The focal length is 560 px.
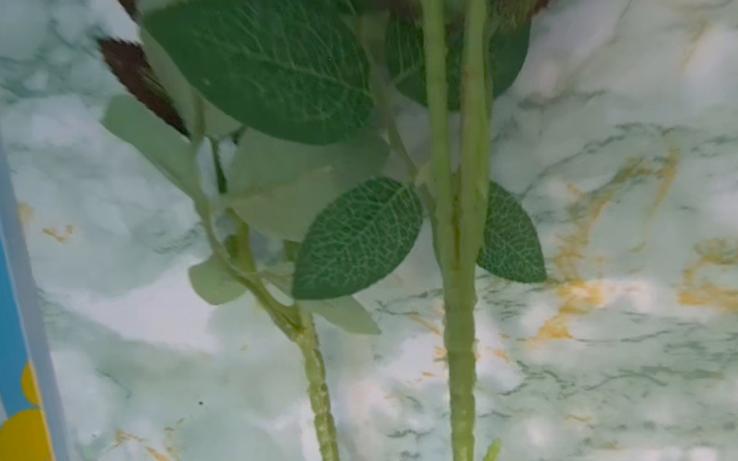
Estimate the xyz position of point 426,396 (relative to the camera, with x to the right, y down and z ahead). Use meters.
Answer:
(0.018, 0.047, 0.163)

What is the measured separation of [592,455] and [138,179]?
16.2cm

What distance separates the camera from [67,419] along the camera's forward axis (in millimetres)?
226

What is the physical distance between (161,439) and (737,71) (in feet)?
0.684

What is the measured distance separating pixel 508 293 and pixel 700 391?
56mm

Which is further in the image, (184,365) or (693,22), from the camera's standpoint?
(184,365)

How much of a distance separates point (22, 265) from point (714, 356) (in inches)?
9.09

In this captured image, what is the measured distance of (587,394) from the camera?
5.58 inches

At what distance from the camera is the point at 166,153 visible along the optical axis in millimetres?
150

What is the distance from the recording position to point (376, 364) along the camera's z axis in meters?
0.169

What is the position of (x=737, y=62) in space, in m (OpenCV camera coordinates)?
(0.086, -0.037, 0.121)

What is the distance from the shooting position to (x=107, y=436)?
0.720 ft

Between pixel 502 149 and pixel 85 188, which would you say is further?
pixel 85 188

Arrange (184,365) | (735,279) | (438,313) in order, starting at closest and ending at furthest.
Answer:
(735,279), (438,313), (184,365)

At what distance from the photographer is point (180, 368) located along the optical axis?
0.661 feet

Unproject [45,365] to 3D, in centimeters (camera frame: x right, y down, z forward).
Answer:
(-11.7, 4.9, 23.2)

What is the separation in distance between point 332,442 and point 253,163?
0.082 meters

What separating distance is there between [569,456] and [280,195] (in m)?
0.102

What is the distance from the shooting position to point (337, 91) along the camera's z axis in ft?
0.381

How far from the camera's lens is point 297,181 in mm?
134

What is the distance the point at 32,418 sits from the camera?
0.948 ft

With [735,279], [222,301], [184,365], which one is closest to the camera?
[735,279]
